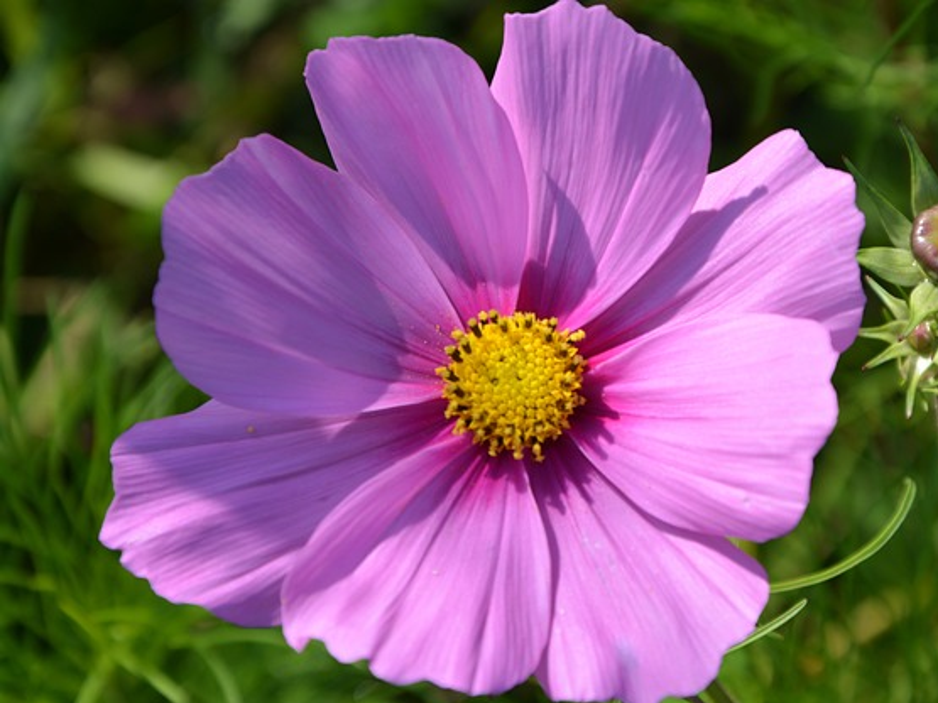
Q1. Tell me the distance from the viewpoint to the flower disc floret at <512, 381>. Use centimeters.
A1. Its depth is about 21.4 centimeters.

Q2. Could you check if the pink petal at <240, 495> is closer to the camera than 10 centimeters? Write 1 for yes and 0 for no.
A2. 0

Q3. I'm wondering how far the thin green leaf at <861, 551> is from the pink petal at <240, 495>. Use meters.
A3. Looks like 0.064 meters.

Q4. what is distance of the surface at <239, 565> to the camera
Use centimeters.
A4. The camera is 20.3 centimeters from the surface at <239, 565>.

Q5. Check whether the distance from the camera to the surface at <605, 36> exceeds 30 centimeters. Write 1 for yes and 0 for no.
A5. 0

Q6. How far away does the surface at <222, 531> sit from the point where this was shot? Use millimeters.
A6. I'd estimate 204 millimeters.

